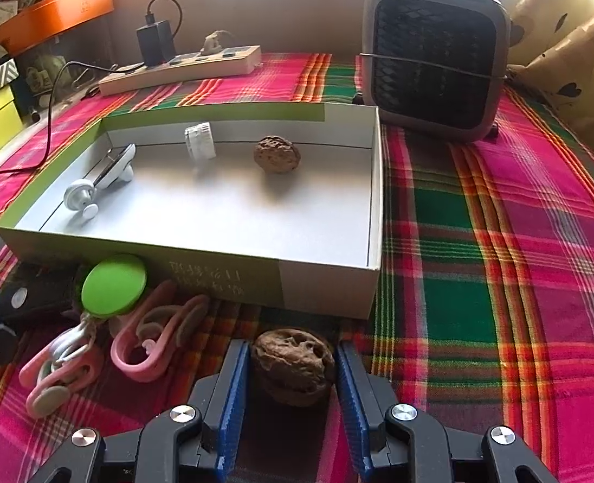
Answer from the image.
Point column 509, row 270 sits 15.6 cm from the camera.
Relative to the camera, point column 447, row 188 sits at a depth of 20.6 cm.
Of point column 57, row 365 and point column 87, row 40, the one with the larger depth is point column 87, row 40.
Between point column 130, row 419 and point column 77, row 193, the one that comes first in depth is point column 130, row 419.
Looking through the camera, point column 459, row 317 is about 13.9 cm away.
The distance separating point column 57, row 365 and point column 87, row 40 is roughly 65.8 cm.
